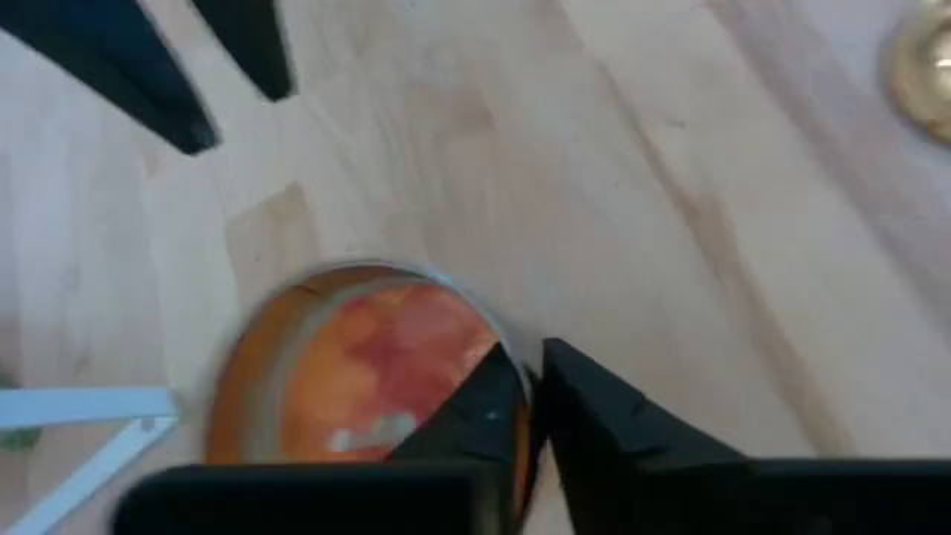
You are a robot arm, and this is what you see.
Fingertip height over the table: 3 inches
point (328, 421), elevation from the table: 3 inches
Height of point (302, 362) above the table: 3 inches
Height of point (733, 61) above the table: 0 inches
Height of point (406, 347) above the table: 3 inches
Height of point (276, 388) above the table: 3 inches
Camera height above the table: 7 inches
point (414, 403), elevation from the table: 3 inches
